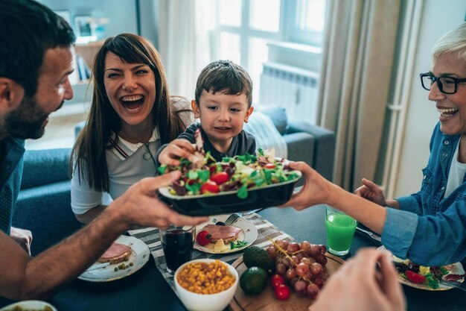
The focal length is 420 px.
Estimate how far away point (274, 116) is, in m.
2.92
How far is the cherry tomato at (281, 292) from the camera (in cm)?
108.2
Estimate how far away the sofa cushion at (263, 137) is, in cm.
265.8
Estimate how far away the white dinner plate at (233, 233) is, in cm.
139.1
